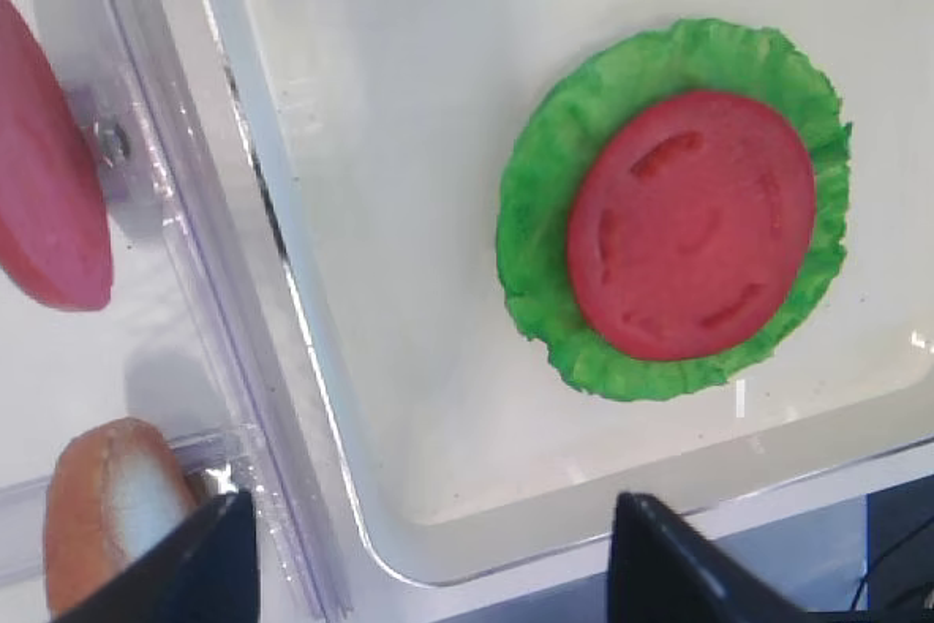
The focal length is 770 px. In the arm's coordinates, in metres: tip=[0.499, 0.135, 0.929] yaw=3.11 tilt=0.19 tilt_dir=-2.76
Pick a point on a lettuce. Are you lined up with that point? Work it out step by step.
Lettuce: at (541, 206)
Spot straight below the gripper: (354, 299)
Gap right in the image ≈ 0.057 m
Gap up in the image ≈ 0.032 m
Image right, in the arm's axes = (cos(yaw), sin(yaw)) = (cos(3.11), sin(3.11)) = (-1.000, 0.032)
Image up, in the arm's axes = (-sin(yaw), cos(yaw)) = (-0.032, -1.000)
Move = gap right · image right + gap up · image up = 0.057 · (-1.000, 0.032) + 0.032 · (-0.032, -1.000) = (-0.058, -0.030) m
New position = tip + move = (0.499, 0.135) + (-0.058, -0.030) = (0.441, 0.105) m
Length of the move = √((-0.058)² + (-0.030)²) = 0.065 m
Lined up (within 0.02 m)? 0.065 ≥ 0.02, so no
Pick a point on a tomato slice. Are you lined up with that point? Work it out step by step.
Tomato slice: at (691, 220)
Spot straight below the gripper: (354, 299)
Gap right in the image ≈ 0.103 m
Gap up in the image ≈ 0.027 m
Image right, in the arm's axes = (cos(yaw), sin(yaw)) = (cos(3.11), sin(3.11)) = (-1.000, 0.032)
Image up, in the arm's axes = (-sin(yaw), cos(yaw)) = (-0.032, -1.000)
Move = gap right · image right + gap up · image up = 0.103 · (-1.000, 0.032) + 0.027 · (-0.032, -1.000) = (-0.104, -0.024) m
New position = tip + move = (0.499, 0.135) + (-0.104, -0.024) = (0.395, 0.111) m
Length of the move = √((-0.104)² + (-0.024)²) = 0.107 m
Lined up (within 0.02 m)? 0.107 ≥ 0.02, so no
